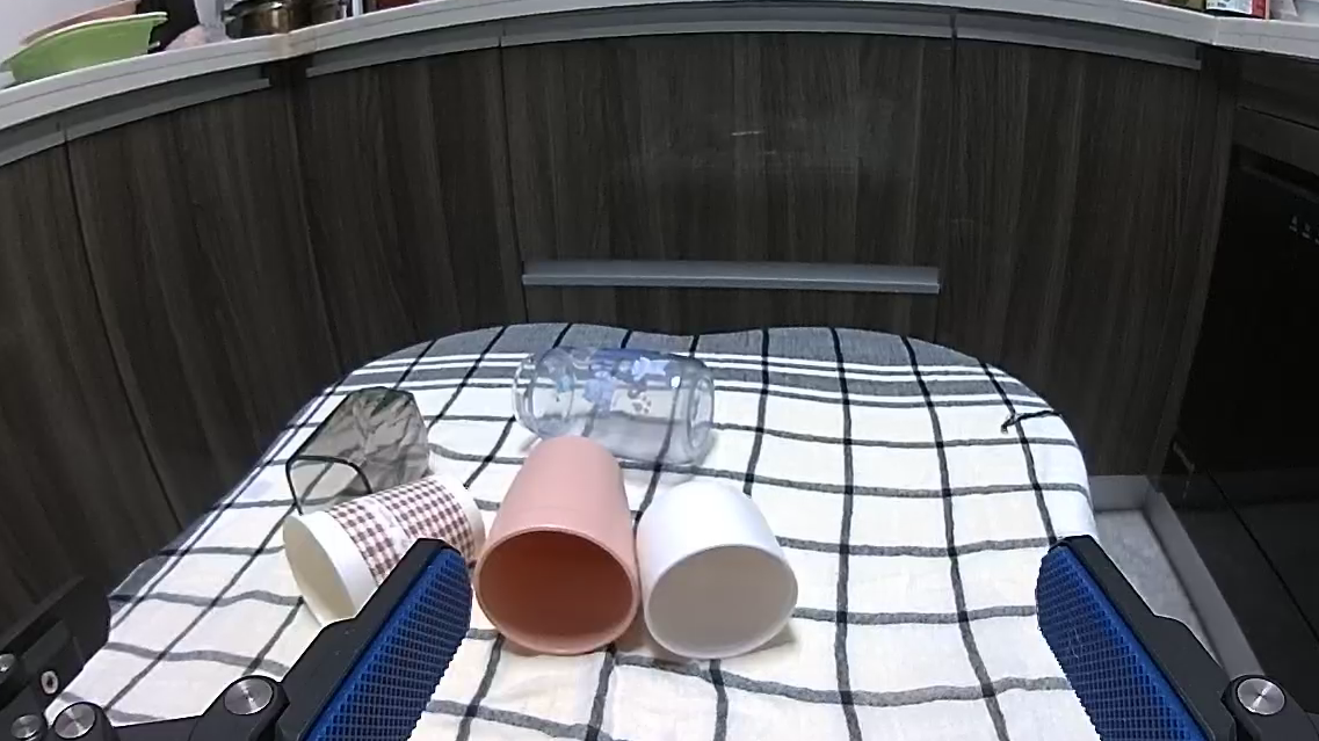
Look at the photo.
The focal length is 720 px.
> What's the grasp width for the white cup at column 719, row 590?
6.1 cm.
